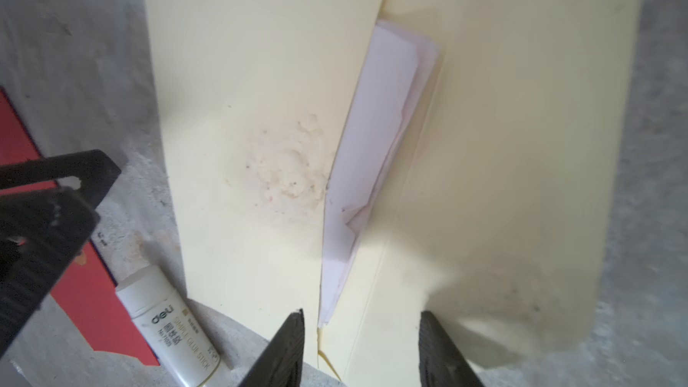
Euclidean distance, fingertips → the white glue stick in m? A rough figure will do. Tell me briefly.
0.14 m, roughly.
